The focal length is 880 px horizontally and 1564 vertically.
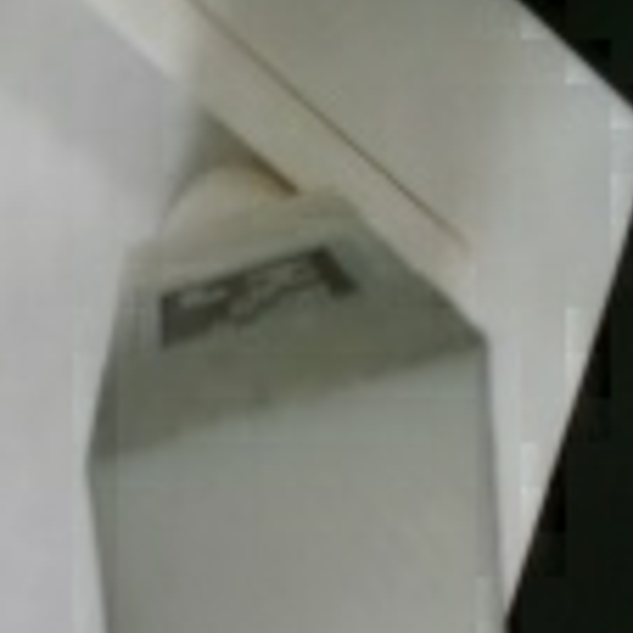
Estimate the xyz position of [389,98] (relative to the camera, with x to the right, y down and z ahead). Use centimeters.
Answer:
(1.0, -1.8, 13.0)

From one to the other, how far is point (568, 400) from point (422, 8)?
0.129ft

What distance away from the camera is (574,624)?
0.552ft

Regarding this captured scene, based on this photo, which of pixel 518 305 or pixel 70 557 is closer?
pixel 518 305

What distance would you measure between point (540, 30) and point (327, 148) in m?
0.032

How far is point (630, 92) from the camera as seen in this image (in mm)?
160

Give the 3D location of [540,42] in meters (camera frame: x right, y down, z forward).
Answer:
(0.032, -0.022, 0.131)

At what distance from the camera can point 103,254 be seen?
6.06 inches

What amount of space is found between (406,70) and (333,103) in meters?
0.011

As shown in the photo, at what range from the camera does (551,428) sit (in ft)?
0.443

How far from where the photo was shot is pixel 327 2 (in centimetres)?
12.8

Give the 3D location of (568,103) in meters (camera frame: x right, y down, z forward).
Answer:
(0.036, -0.017, 0.132)

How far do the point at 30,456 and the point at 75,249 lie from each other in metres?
0.023

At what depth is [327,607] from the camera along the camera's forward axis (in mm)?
69

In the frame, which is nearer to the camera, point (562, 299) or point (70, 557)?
point (562, 299)

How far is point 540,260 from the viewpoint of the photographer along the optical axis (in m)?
0.134

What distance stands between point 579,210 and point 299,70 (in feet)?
0.140

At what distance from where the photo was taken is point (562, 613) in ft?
0.550

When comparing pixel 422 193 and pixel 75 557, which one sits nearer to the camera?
pixel 422 193

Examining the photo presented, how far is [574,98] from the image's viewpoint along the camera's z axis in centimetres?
13.2
